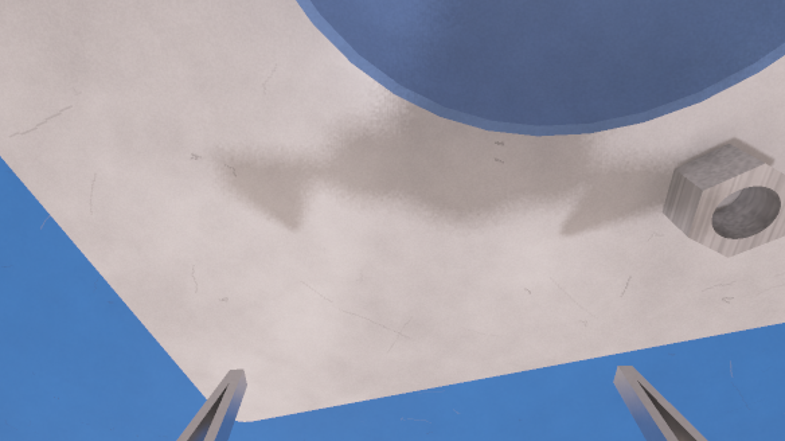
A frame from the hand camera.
Prompt: which way to nudge the arm for the nut at [745, 213], left or right
Response: Right.

Prompt: Report the distance the nut at [745, 213] lies ahead of the fingertips along the gripper's heading. In centimetres, please.
Response: 4.9 cm.

Prompt: how should u move the fingers to reach the spot at pixel [566, 425] (side, height, depth)
In centimetres, please.
Response: Right 8.5 cm, down 11.4 cm, forward 6.7 cm.

Prompt: What move in the gripper's own frame would carry the fingertips to the spot at pixel [62, 144] (centimetres)?
Response: Left 13.8 cm, up 4.5 cm, forward 6.8 cm.

Prompt: Using the camera on my hand, how far up or down is the nut at [745, 213] from where I point (centimetres)?
Response: Up 2.6 cm.

